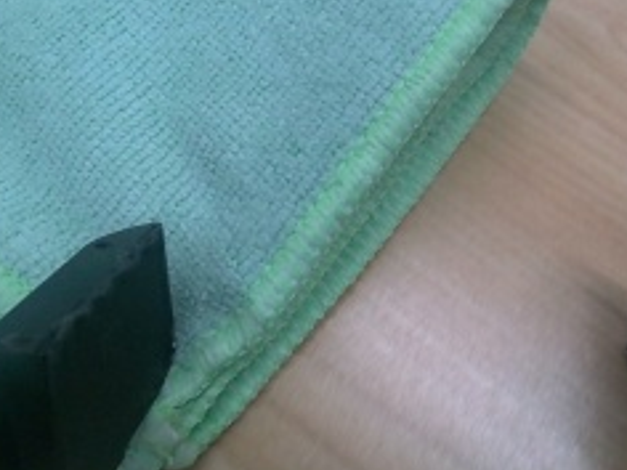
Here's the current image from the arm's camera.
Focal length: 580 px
1. Tell me the distance from the viewpoint to the point at x=200, y=367. Give it in cm. No need to be exact. Leave out the unit.
8
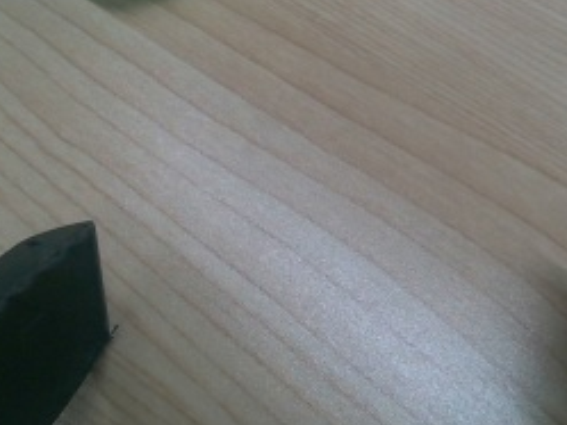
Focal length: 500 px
2. Tell me the distance from the viewpoint to the point at x=317, y=328. Give it in cm. No need to be exact. Leave out the unit.
10
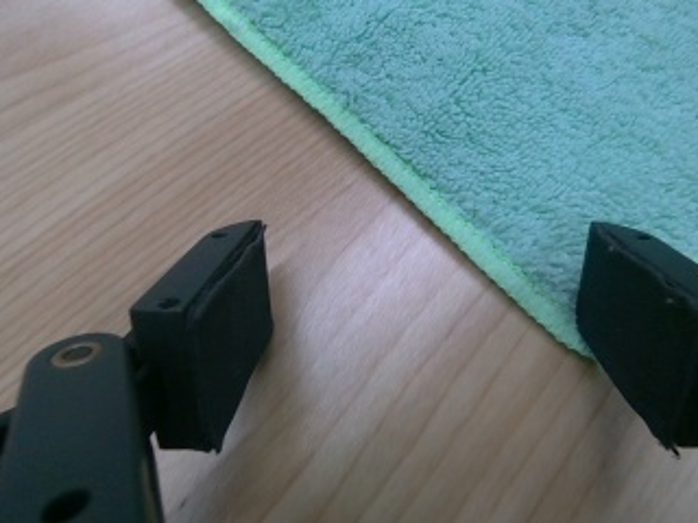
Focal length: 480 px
3. Tell me the distance from the viewpoint to the cloth at x=587, y=107. Give it in cm. No need to be exact. Leave out the unit.
12
